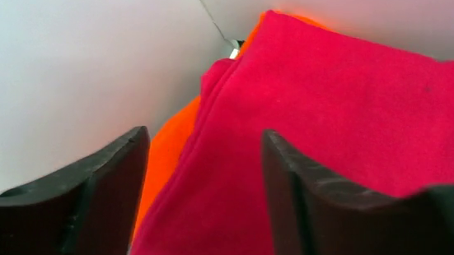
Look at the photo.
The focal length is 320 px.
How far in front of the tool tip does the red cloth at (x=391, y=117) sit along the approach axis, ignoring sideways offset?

0.019 metres

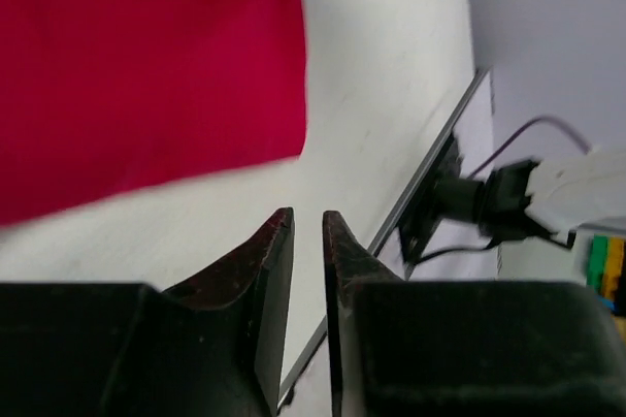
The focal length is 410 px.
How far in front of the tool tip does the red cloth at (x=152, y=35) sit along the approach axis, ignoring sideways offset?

0.088 metres

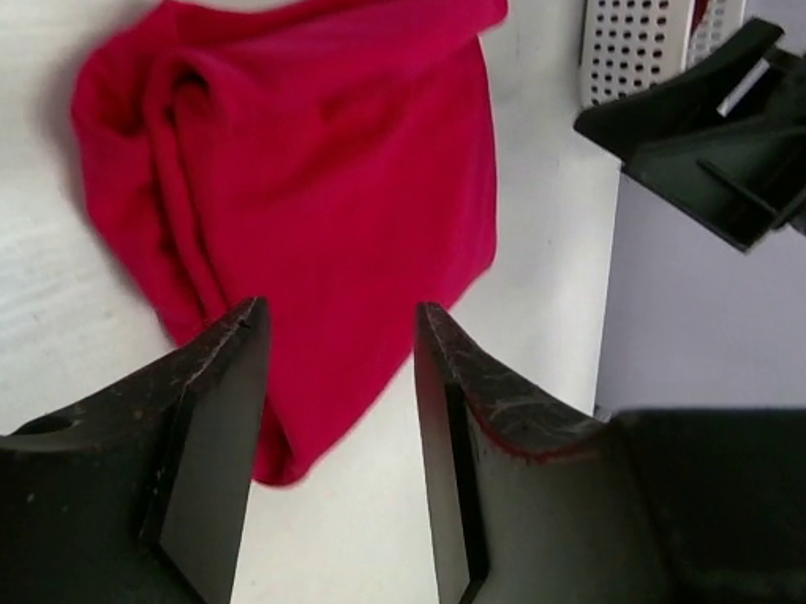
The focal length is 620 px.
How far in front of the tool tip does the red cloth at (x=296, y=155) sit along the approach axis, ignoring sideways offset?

0.102 metres

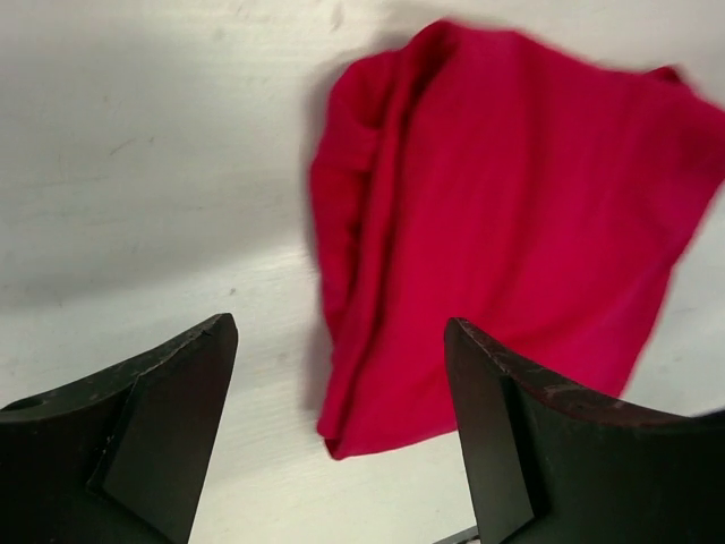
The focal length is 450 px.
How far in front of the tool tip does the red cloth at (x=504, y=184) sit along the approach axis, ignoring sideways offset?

0.078 metres

